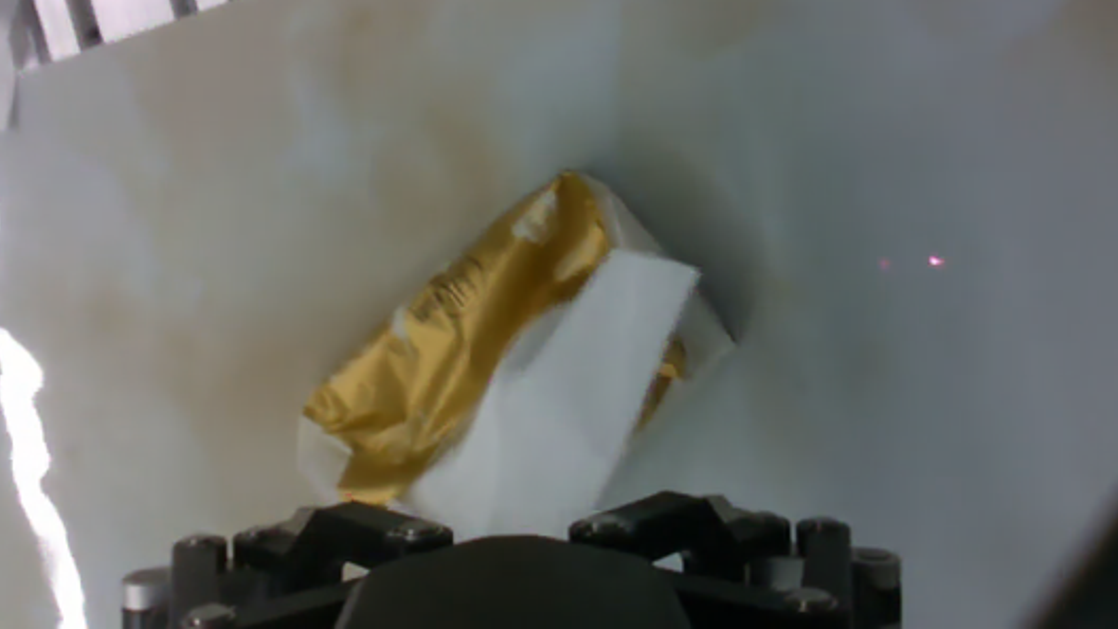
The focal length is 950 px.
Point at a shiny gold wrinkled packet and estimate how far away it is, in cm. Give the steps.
Pixel: (397, 403)
Edges: (350, 452), (604, 191)
Size in the image = sqrt((604 - 350)**2 + (452 - 191)**2) = 364 px
True size ~ 13.4 cm
Distance from the camera = focal length * true size / size in the image = 950 * 13.4 / 364 = 35.0 cm
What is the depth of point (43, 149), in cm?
37.6
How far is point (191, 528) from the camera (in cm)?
38.0
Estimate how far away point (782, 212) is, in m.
0.355
